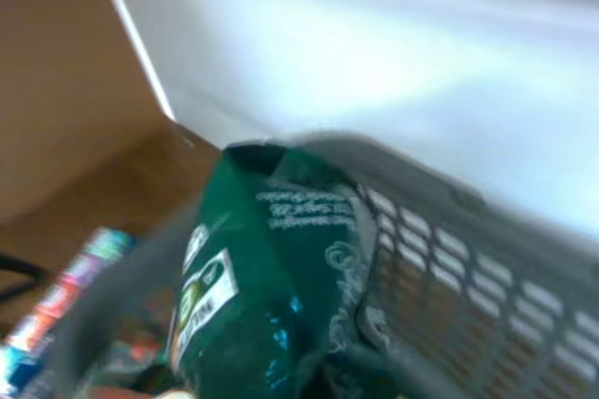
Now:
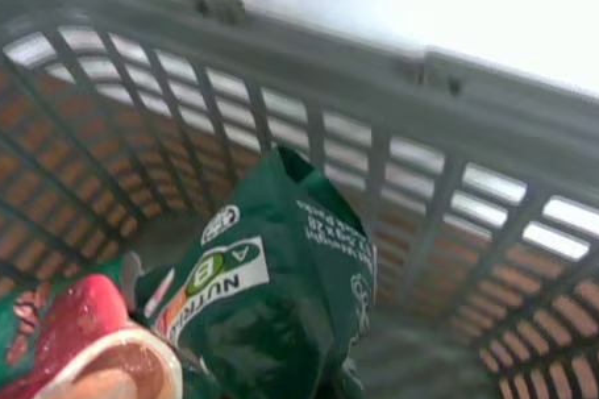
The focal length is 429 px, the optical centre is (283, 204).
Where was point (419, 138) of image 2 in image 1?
out of view
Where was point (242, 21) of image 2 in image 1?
[481, 212]
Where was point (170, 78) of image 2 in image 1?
[405, 226]
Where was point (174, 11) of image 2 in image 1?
[432, 193]
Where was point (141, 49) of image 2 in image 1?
[392, 204]
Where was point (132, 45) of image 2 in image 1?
[386, 200]
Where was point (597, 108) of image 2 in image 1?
out of view
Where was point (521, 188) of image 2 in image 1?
out of view
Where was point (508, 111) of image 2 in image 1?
out of view
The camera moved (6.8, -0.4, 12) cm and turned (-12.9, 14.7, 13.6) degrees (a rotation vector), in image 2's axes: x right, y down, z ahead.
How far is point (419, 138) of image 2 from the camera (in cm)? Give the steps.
Match in image 1: out of view, so can't triangulate
Estimated depth ≈ 19.0 cm
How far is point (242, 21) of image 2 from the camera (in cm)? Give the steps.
Match in image 1: (481, 212)
Lens distortion: small
With the camera's turn undone = (481, 212) rotated by (12.9, -14.7, -13.6) degrees = (349, 85)
Shift in x = 349 - 242 = 107 px
Pixels from centre = 349 - 283 = 66 px
Depth = (focal length * move right - pixels from centre * move ahead) / shift = (429 * 6.8 - 66 * 12) / 107 = (2917.2 - 792) / 107 = 2125.2 / 107 = 19.9 cm
